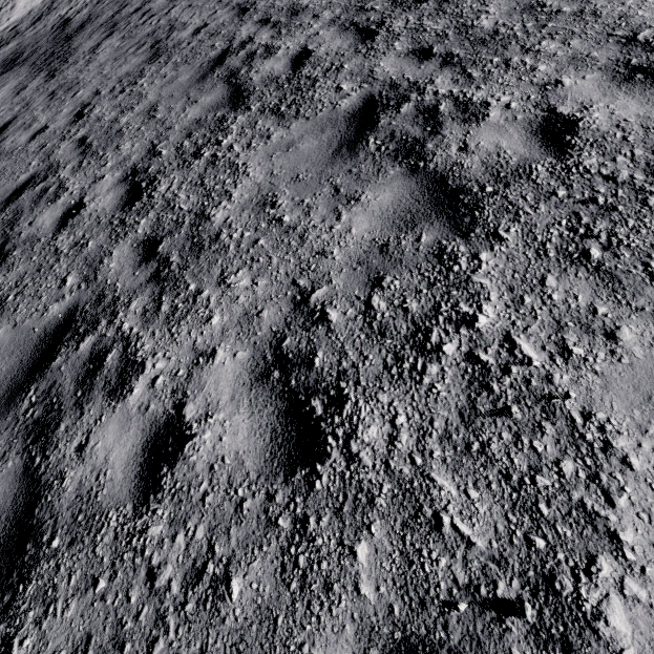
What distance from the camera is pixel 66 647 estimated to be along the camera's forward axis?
191 centimetres

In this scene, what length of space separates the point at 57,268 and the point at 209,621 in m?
4.15

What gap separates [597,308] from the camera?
2.06 metres

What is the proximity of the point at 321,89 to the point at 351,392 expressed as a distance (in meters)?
4.28

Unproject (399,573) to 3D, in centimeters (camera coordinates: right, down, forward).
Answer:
(36, 123, 166)

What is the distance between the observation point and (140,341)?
3013 millimetres

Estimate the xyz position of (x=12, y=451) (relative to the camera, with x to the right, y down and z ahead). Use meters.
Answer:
(-2.58, 1.02, 2.76)

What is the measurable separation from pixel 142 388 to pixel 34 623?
148cm

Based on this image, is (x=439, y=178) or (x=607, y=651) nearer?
(x=607, y=651)

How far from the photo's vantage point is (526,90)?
10.9ft

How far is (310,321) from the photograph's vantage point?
2.61m

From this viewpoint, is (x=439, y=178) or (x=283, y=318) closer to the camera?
(x=283, y=318)

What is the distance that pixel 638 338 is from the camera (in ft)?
6.27

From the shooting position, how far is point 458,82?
371cm

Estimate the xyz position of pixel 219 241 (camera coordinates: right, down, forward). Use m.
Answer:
(-1.09, -0.86, 3.44)

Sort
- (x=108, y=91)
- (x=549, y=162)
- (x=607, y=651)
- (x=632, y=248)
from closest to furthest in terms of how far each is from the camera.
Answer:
(x=607, y=651) < (x=632, y=248) < (x=549, y=162) < (x=108, y=91)

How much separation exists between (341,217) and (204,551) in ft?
8.96

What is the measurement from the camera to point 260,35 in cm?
622

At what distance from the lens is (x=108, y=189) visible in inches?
187

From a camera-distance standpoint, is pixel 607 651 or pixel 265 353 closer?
pixel 607 651

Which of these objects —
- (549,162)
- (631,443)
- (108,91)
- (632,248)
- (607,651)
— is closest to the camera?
(607,651)

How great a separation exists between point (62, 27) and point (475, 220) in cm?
1724

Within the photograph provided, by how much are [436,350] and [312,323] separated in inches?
36.8
